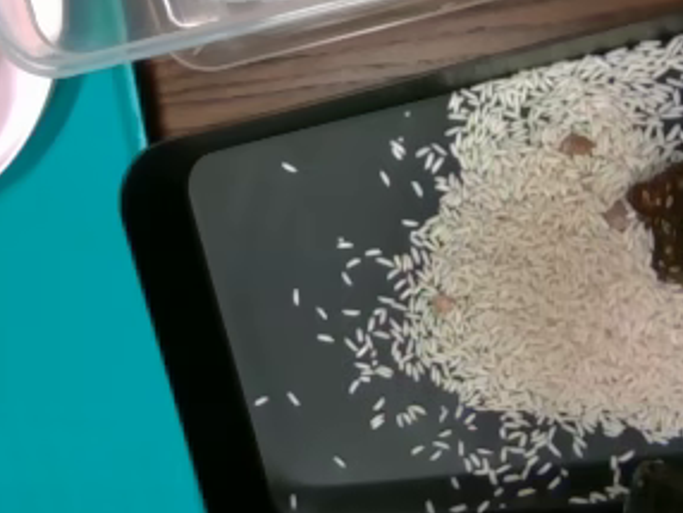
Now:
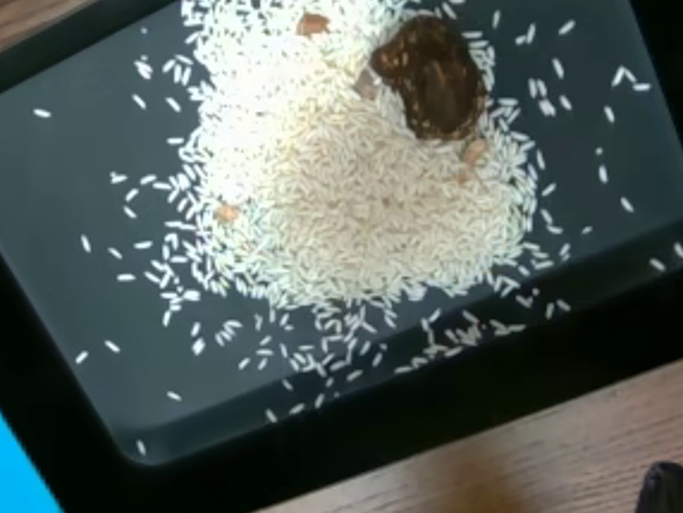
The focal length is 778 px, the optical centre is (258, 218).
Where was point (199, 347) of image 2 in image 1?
[377, 422]
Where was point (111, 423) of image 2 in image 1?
[270, 470]
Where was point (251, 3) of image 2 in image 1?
[520, 112]
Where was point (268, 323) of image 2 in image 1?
[453, 418]
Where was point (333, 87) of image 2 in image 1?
[583, 209]
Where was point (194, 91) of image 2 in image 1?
[441, 181]
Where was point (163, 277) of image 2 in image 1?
[361, 348]
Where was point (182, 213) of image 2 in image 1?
[397, 292]
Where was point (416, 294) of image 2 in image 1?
[613, 430]
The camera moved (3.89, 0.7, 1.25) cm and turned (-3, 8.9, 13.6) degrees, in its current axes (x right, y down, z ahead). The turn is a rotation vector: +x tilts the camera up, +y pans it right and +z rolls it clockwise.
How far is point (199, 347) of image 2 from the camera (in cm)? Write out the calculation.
Same point in image 1: (377, 422)
Lens distortion: small
Corrected for the turn = (377, 422) rotated by (3, -8.9, -13.6) degrees = (294, 358)
Disparity in x = 294 − 199 = 95 px
Pixels from centre = 294 − 258 = 36 px
Depth = (focal length × move right − pixels from centre × move ahead) / disparity = (778 × 3.89 − 36 × 1.25) / 95 = (3026.42 − 45) / 95 = 2981.42 / 95 = 31.4 cm
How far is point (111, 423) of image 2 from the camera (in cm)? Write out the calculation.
Same point in image 1: (270, 470)
Lens distortion: small
Corrected for the turn = (270, 470) rotated by (3, -8.9, -13.6) degrees = (204, 431)
Disparity in x = 204 − 111 = 93 px
Pixels from centre = 204 − 258 = -54 px
Depth = (focal length × move right − pixels from centre × move ahead) / disparity = (778 × 3.89 − (-54) × 1.25) / 93 = (3026.42 − (-67.5)) / 93 = 3093.92 / 93 = 33.3 cm
